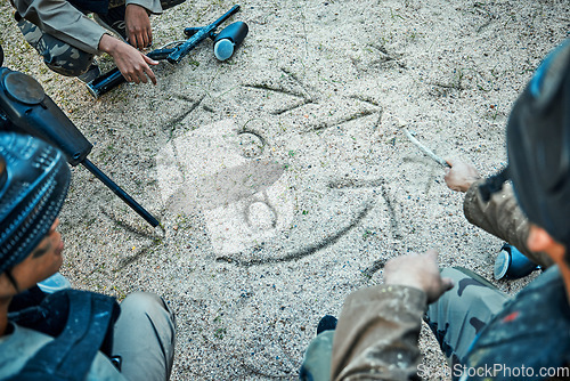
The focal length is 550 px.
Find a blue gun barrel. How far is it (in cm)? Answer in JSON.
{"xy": [198, 37], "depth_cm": 179.5}
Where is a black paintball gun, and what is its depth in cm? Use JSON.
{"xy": [182, 49], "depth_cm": 174.3}
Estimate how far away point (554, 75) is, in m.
0.622
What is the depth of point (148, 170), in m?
1.527
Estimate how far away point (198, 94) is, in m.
1.684
